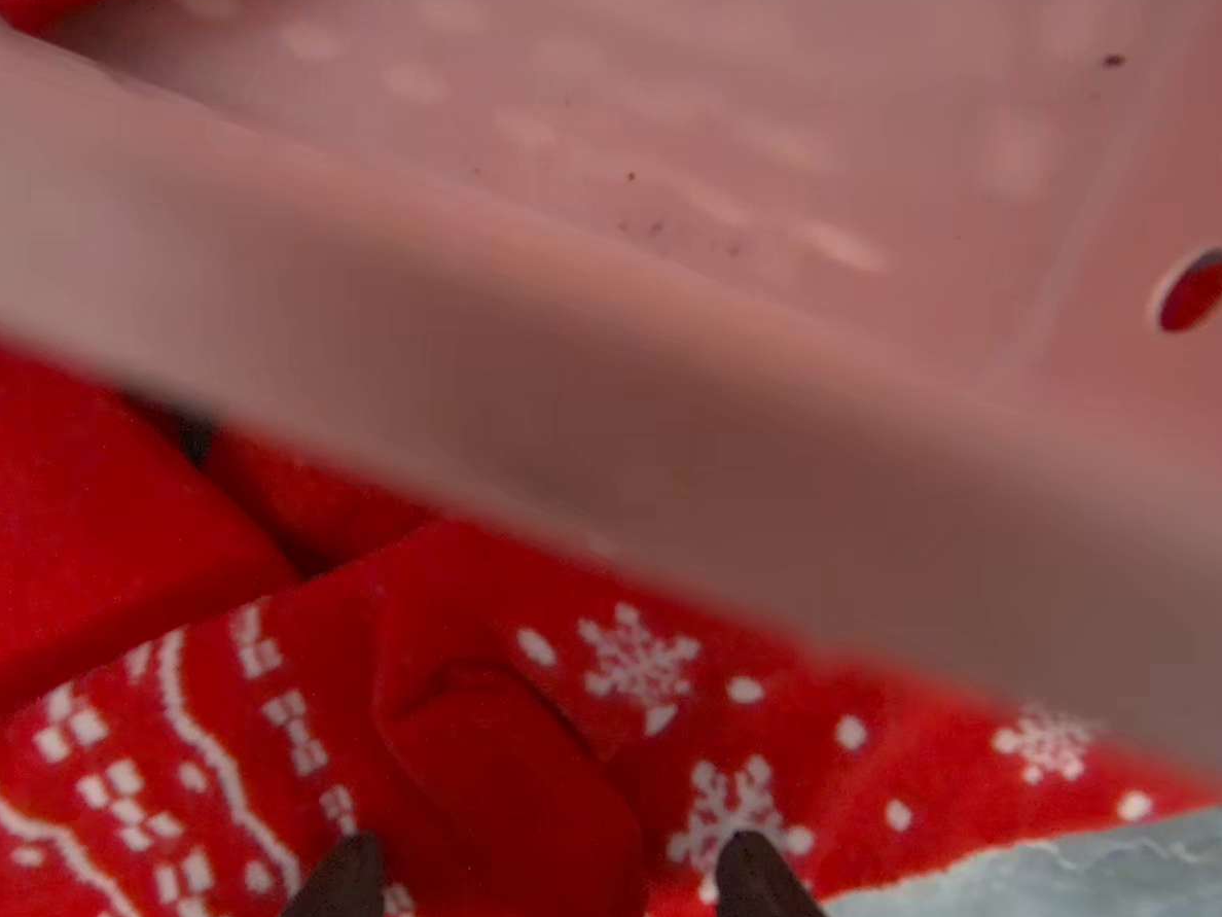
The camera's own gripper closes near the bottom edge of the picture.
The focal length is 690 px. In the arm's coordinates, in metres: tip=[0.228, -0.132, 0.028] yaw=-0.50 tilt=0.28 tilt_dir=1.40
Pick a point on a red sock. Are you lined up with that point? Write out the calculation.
Red sock: pixel (498, 803)
Going straight down, the gripper lands at: (534, 874)
Gap right in the image ~ -0.004 m
Gap up in the image ~ 0.014 m
Image right, in the arm's axes = (cos(yaw), sin(yaw)) = (cos(-0.50), sin(-0.50)) = (0.878, -0.479)
Image up, in the arm's axes = (-sin(yaw), cos(yaw)) = (0.479, 0.878)
Move = gap right * image right + gap up * image up = -0.004 * (0.878, -0.479) + 0.014 * (0.479, 0.878) = (0.003, 0.014) m
Goal = tip + move = (0.228, -0.132) + (0.003, 0.014) = (0.231, -0.118) m
Distance to move = sqrt(0.003**2 + 0.014**2) = 0.014 m
Lined up (within 0.02 m)? 0.014 < 0.02, so yes
